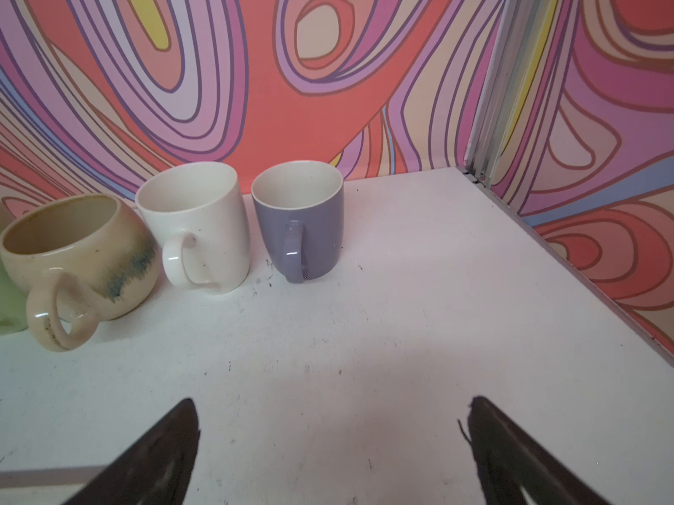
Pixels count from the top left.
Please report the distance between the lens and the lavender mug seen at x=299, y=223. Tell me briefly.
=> Maybe 9.4 inches.
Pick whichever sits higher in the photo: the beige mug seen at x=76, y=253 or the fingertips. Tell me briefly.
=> The beige mug seen at x=76, y=253 is higher in the photo.
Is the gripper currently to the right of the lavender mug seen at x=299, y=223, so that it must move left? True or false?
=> true
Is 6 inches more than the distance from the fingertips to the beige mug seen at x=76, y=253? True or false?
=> false
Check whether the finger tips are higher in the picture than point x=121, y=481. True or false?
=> True.
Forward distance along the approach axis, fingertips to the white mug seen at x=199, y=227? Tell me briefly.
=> 5.6 inches along the approach axis.
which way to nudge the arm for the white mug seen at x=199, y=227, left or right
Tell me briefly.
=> Looks like left.
